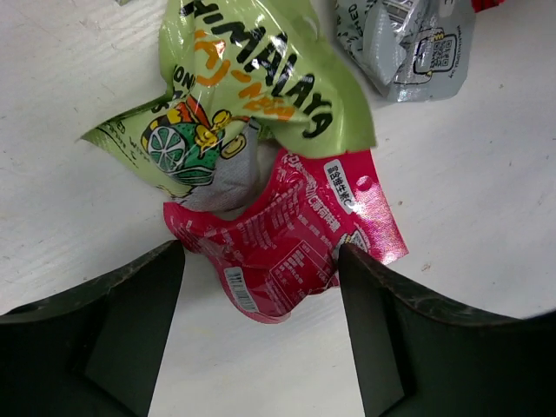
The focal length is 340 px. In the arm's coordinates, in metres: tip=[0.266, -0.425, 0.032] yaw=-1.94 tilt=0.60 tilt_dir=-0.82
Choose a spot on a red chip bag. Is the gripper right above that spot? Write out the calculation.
Red chip bag: pixel (273, 255)
Going straight down, the gripper lands at: (259, 250)
Gap right in the picture ≈ 0.003 m
Gap up in the picture ≈ 0.004 m
Picture right, in the arm's axes = (cos(yaw), sin(yaw)) = (cos(-1.94), sin(-1.94)) = (-0.361, -0.933)
Picture up, in the arm's axes = (-sin(yaw), cos(yaw)) = (0.933, -0.361)
Move = gap right · picture right + gap up · picture up = 0.003 · (-0.361, -0.933) + 0.004 · (0.933, -0.361) = (0.003, -0.004) m
New position = tip + move = (0.266, -0.425) + (0.003, -0.004) = (0.269, -0.429) m
Distance to move = √(0.003² + (-0.004)²) = 0.005 m
Lined up (within 0.02 m)? 0.005 < 0.02, so yes
